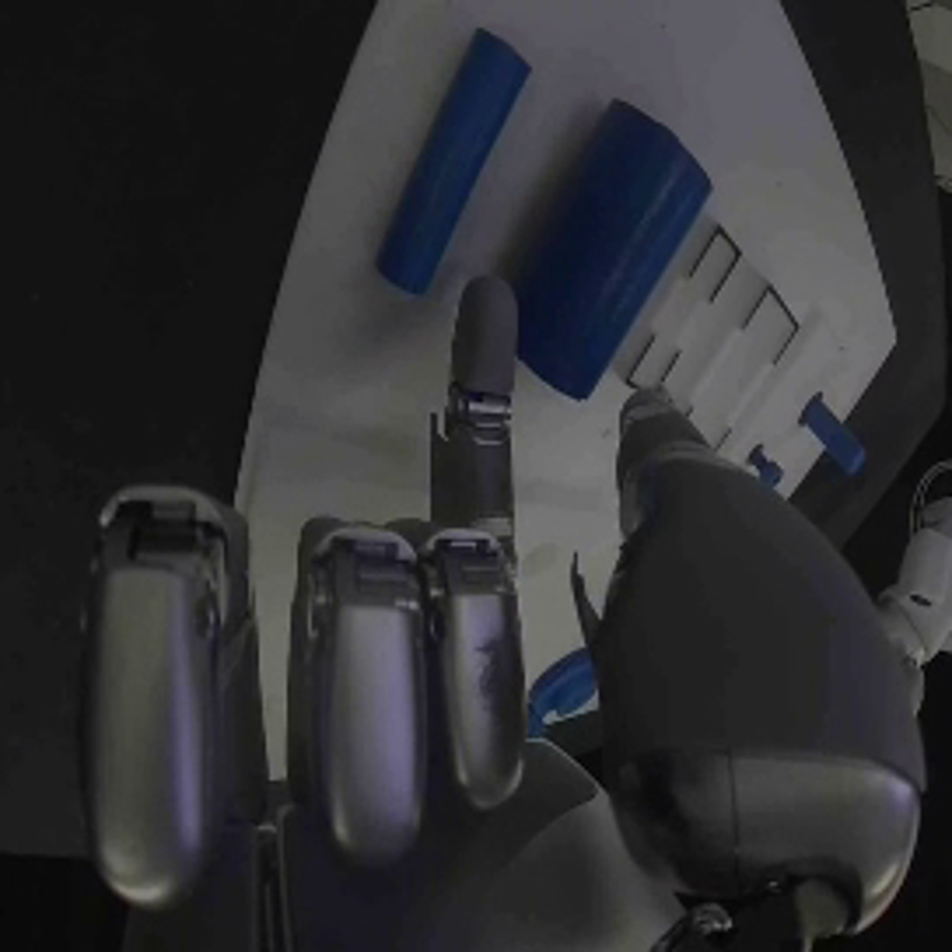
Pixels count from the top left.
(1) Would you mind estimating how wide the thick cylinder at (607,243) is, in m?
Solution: 0.031
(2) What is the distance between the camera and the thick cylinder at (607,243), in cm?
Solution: 11.0
